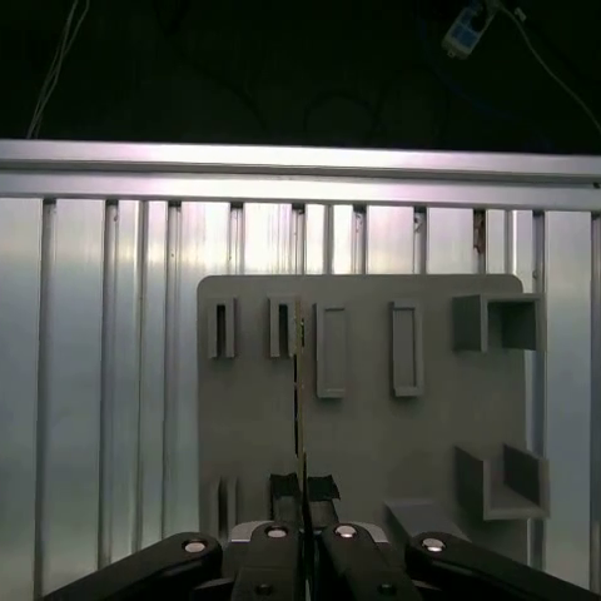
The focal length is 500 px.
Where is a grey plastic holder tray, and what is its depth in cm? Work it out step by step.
Pixel: (410, 412)
Opposite edges: (199, 417), (523, 417)
Span in pixels = 523 − 199 = 324 px
Physical span ≈ 20.5 cm
Depth = focal length × physical span / span in pixels = 500 × 20.5 / 324 = 31.6 cm
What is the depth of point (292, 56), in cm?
115.6
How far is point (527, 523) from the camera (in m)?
0.32
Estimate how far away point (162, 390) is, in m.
0.32
